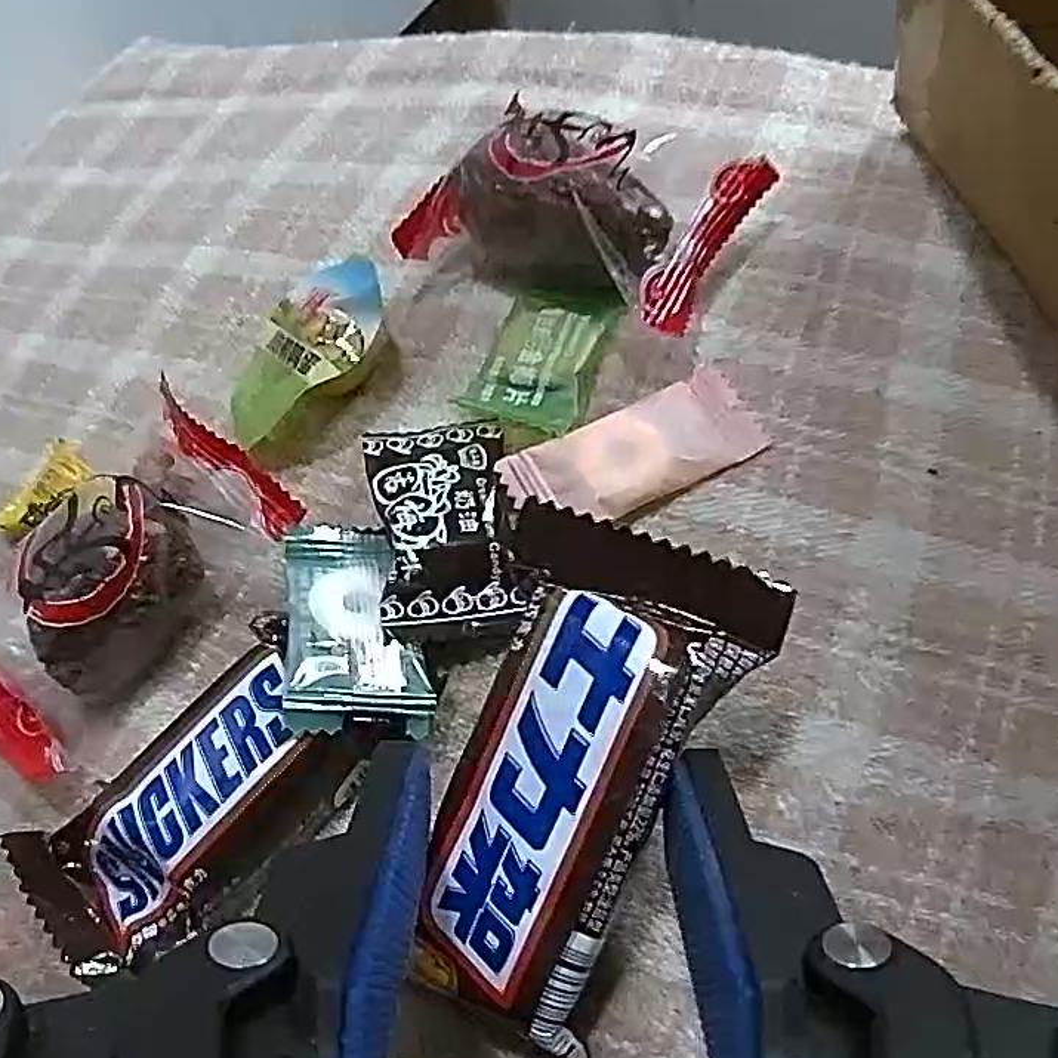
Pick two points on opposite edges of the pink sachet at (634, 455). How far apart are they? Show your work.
True span: about 2.0 cm
Opposite edges: (614, 412), (658, 506)
Apparent span = sqrt((658 - 614)^2 + (506 - 412)^2) = 104 px
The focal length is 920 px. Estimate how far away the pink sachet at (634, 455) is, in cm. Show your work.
Depth = focal length * true span / apparent span = 920 * 2.0 / 104 = 17.7 cm
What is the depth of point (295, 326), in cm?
19.3
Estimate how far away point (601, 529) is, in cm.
13.3
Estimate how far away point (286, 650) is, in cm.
15.4
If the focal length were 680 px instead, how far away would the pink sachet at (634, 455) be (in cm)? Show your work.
Depth = focal length * true span / apparent span = 680 * 2.0 / 104 = 13.1 cm
